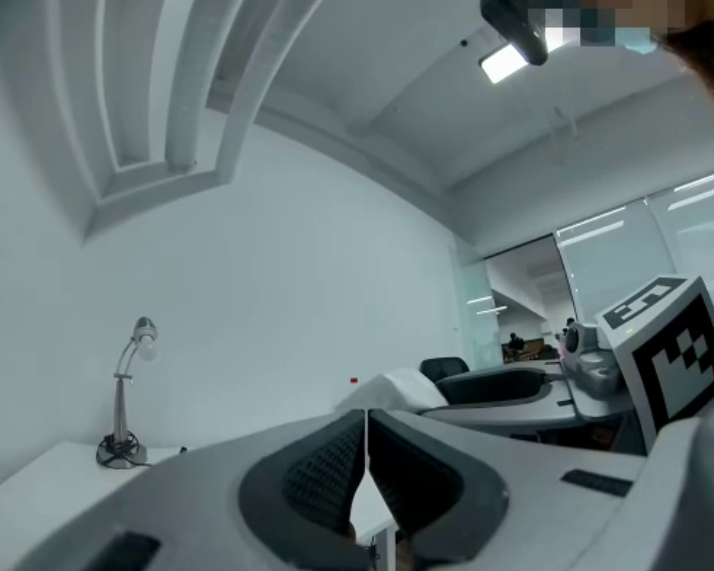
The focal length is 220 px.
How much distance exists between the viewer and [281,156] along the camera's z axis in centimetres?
115.4

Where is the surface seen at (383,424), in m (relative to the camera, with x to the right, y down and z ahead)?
(0.011, 0.060, 0.084)

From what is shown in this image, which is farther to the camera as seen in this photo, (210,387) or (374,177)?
(374,177)

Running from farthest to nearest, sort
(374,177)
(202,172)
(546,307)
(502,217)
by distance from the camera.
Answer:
(546,307)
(502,217)
(374,177)
(202,172)

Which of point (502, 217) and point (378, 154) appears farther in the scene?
point (502, 217)

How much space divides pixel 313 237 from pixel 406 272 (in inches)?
28.43

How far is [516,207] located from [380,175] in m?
1.695

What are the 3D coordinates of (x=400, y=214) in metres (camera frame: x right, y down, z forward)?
(0.346, -0.575, 1.710)

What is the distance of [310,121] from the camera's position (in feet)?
5.217

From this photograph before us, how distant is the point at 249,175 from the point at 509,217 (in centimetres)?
268.9

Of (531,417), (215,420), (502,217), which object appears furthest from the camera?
(502,217)

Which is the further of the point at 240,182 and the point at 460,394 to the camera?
the point at 240,182

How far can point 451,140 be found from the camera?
7.170 ft

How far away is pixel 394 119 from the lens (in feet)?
6.543

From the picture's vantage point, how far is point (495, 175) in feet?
7.902

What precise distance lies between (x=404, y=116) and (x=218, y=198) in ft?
6.744

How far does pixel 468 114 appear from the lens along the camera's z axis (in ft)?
6.101

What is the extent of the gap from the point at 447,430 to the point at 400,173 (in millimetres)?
2481

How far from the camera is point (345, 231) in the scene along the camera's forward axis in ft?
4.200

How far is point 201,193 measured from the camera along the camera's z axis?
0.831 metres

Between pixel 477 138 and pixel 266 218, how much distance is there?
2546 mm

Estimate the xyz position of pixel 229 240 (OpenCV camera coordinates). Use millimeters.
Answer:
(-541, -198, 859)

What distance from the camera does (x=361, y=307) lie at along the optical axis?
1.190 m
